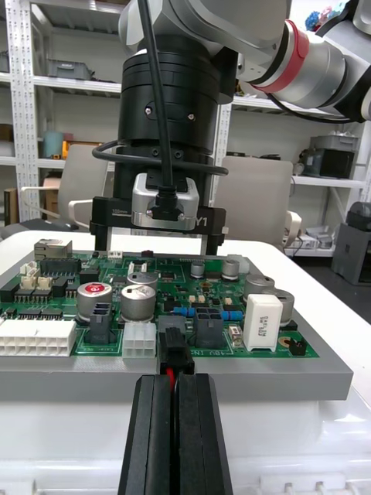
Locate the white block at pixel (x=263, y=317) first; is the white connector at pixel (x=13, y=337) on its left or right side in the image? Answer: left
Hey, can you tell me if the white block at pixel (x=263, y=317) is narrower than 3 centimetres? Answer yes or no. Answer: yes
